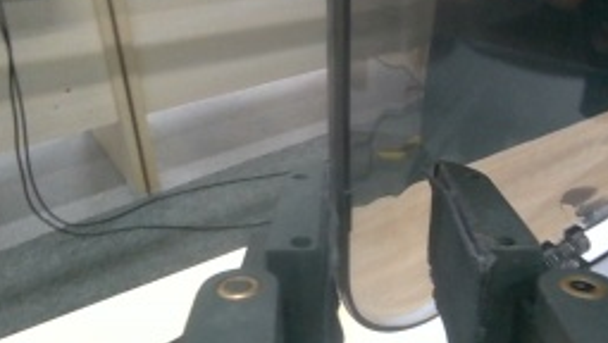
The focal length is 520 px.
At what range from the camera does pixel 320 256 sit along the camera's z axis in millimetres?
80

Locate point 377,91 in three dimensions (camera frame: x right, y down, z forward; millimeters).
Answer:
(14, -15, 95)

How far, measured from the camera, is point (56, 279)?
1.201m

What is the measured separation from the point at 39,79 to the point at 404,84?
120.5 centimetres

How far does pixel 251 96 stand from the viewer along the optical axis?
1951 mm

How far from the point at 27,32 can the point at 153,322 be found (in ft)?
3.320

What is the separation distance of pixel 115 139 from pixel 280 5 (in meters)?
0.560

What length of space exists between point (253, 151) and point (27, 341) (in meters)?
1.438

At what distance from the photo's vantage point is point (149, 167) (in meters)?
1.412

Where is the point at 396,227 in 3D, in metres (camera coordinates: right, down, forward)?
(0.021, 0.013, 0.116)

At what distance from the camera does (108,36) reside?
1181mm

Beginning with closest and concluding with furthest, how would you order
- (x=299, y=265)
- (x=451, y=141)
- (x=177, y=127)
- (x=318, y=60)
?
(x=299, y=265) → (x=451, y=141) → (x=318, y=60) → (x=177, y=127)

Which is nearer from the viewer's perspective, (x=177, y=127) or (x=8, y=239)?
(x=8, y=239)

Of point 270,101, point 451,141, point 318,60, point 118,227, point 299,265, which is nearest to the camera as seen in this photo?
point 299,265

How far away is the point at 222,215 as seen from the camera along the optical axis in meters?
1.399

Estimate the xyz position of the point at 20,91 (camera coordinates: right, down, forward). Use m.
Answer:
(-0.600, -0.169, 1.127)

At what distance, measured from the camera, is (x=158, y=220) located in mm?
1366

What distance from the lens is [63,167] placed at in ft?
5.095

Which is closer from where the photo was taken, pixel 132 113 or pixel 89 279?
pixel 89 279

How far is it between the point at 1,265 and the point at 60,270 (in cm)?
14.7

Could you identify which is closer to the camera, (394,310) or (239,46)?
(394,310)

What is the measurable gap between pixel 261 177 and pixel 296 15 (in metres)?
0.480

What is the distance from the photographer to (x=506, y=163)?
143mm
